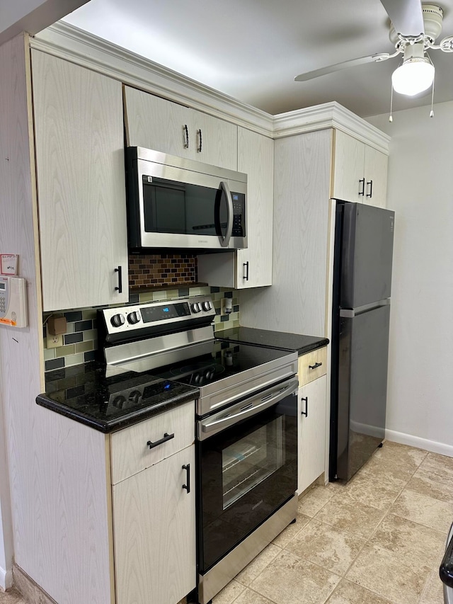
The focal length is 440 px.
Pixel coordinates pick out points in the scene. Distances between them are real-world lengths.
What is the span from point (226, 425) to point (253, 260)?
1.15 m

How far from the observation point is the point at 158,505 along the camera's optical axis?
1.58 meters

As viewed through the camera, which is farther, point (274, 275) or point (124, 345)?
point (274, 275)

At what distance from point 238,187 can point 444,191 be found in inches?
62.8

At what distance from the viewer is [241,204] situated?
2.39m

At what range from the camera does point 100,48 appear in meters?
1.68

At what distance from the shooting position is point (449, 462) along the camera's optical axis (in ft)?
10.1

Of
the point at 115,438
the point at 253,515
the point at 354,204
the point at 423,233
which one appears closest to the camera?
the point at 115,438

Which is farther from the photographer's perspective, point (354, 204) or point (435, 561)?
point (354, 204)

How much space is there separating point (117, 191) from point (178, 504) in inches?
49.9

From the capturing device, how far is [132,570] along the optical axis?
1506 mm

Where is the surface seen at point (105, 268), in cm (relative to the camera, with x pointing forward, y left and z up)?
(180, 50, 14)

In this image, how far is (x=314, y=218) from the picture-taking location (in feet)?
8.61

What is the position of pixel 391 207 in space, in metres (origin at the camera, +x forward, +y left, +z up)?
(3.27, -1.23, 0.71)

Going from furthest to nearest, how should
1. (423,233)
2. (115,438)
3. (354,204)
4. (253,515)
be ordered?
(423,233) → (354,204) → (253,515) → (115,438)

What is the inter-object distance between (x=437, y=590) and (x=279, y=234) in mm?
2001

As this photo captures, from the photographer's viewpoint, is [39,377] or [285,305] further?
[285,305]

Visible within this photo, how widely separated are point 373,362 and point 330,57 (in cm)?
187

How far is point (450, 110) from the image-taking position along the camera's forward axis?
294 centimetres

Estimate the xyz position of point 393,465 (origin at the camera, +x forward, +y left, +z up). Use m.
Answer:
(3.03, -1.16, -1.13)

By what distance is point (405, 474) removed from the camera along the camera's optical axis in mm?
2902

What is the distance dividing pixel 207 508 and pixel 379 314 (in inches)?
71.1

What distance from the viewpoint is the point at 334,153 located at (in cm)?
254
